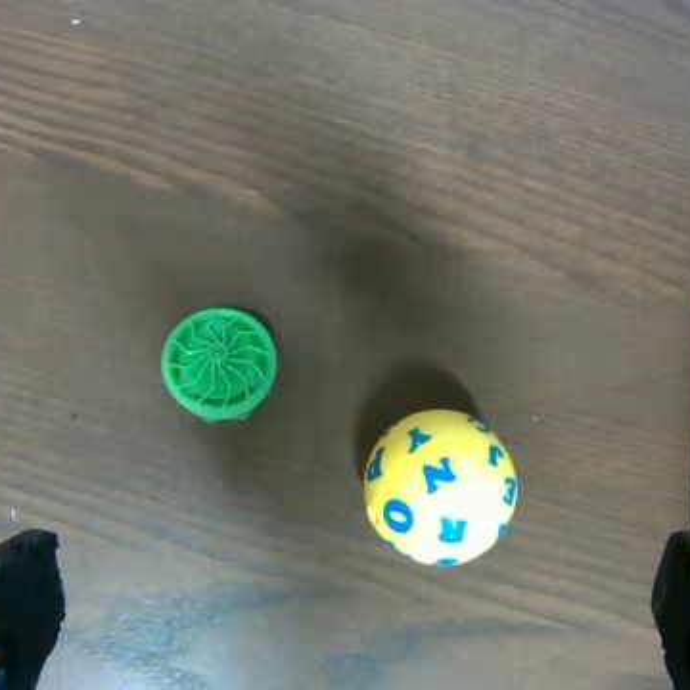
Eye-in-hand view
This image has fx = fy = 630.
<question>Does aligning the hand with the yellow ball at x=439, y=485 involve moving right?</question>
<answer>Yes</answer>
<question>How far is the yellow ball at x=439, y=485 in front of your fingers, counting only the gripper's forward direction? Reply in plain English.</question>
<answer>In the pointing direction, the distance still to close between the jaws and the yellow ball at x=439, y=485 is 12.4 cm.</answer>
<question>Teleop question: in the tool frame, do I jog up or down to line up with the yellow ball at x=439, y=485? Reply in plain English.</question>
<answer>In the tool frame, pointing straight at the yellow ball at x=439, y=485 requires the gripper to move down.</answer>
